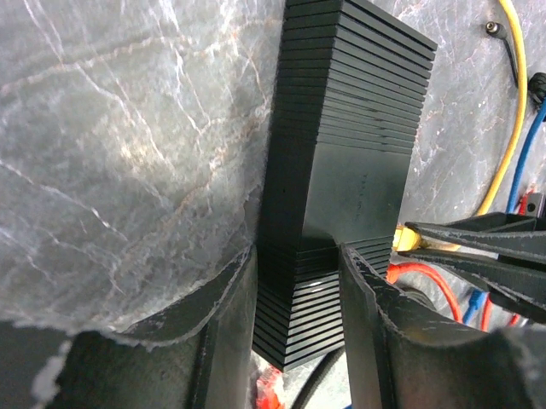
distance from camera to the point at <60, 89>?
It's 0.100 m away.
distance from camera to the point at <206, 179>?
It's 0.133 m away.
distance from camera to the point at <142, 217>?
It's 0.122 m away.
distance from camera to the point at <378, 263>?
It's 0.173 m away.
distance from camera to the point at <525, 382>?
It's 0.029 m away.
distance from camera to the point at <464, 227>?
It's 0.216 m away.
